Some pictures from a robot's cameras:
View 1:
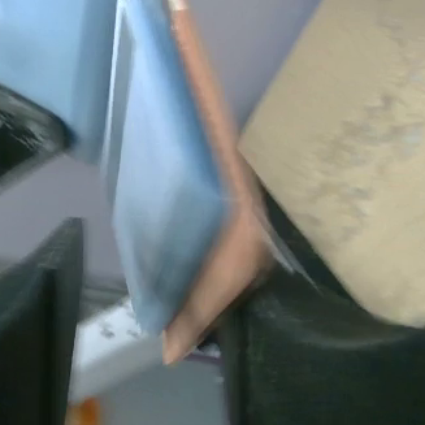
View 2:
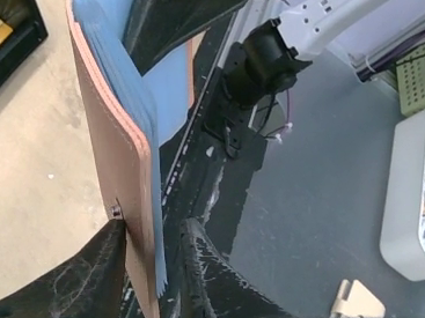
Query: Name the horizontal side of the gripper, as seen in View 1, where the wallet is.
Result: left
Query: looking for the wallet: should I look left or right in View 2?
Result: left
